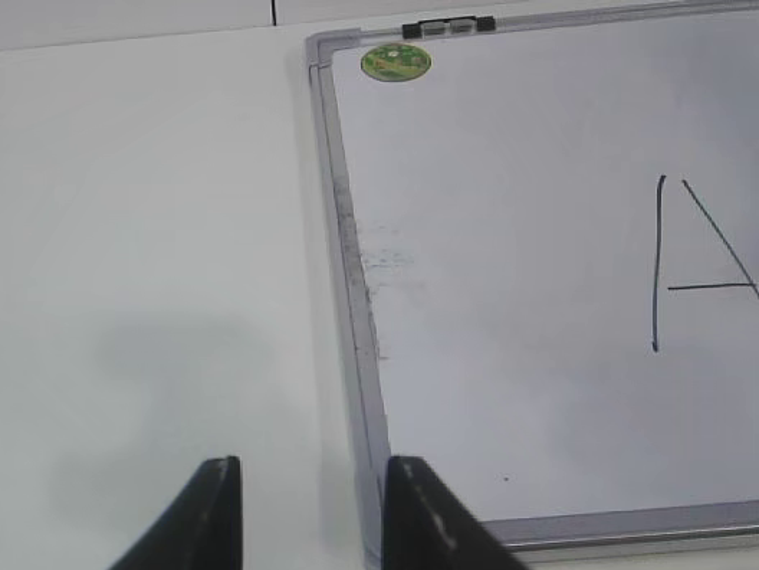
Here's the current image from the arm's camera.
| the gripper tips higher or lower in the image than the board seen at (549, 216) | lower |
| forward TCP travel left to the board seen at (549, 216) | 34 centimetres |
